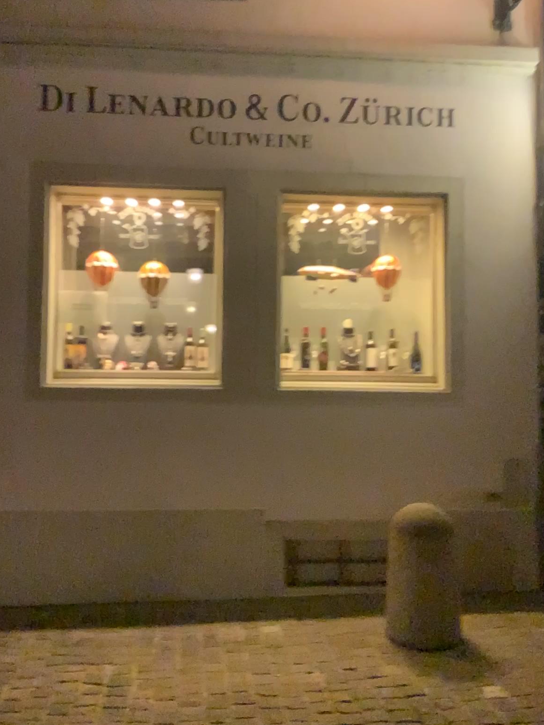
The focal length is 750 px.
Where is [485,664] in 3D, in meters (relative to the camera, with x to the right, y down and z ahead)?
(1.01, 1.42, 3.66)

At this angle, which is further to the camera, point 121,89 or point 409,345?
point 409,345

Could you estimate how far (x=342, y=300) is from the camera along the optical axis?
4826 millimetres

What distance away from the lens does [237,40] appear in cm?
465

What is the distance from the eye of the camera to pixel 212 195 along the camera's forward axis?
468cm

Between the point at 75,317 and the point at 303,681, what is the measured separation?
2.61m

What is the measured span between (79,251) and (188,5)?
65.8 inches

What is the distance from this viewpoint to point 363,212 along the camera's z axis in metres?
4.76

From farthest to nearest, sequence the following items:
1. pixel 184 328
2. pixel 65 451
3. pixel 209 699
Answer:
pixel 184 328 > pixel 65 451 > pixel 209 699

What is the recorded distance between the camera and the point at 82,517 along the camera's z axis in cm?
452

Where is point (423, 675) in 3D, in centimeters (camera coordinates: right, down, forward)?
(69, 143, 355)

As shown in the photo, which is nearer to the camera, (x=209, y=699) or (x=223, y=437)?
(x=209, y=699)

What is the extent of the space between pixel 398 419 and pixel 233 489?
1112 millimetres

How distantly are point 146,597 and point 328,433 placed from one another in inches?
57.7

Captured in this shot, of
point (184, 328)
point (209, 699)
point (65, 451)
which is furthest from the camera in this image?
point (184, 328)

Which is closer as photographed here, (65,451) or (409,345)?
(65,451)

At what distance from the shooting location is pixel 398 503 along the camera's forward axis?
4.72 m

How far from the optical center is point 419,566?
3.85 meters

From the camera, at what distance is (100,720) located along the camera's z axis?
123 inches

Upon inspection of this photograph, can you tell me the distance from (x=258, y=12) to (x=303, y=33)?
0.32 metres

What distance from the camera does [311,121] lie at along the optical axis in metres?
4.67

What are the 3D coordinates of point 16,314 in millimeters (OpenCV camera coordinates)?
(-1546, -292, 4502)

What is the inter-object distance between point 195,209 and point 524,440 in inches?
99.7
